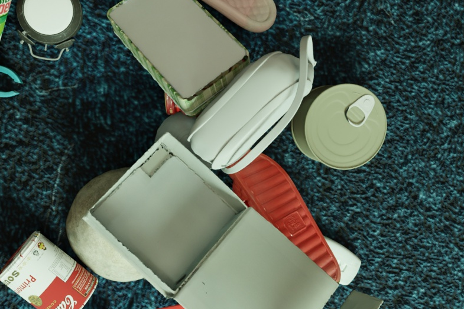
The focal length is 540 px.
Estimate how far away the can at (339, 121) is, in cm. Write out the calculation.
Edges: (291, 126), (387, 126)
Actual size parallel to the image plane ≈ 14.8 cm
Size in pixels = 387 − 291 = 96 px
Depth = focal length × actual size ÷ size in pixels = 540 × 14.8 ÷ 96 = 83.2 cm
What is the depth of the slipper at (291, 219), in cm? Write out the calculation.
Edges: (231, 174), (339, 281)
Actual size parallel to the image plane ≈ 23.1 cm
Size in pixels = √((339 − 231)² + (281 − 174)²) = 152 px
Depth = focal length × actual size ÷ size in pixels = 540 × 23.1 ÷ 152 = 82.1 cm
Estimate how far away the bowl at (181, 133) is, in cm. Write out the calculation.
Edges: (154, 138), (210, 166)
Actual size parallel to the image plane ≈ 9.6 cm
Size in pixels = √((210 − 154)² + (166 − 138)²) = 63 px
Depth = focal length × actual size ÷ size in pixels = 540 × 9.6 ÷ 63 = 82.3 cm
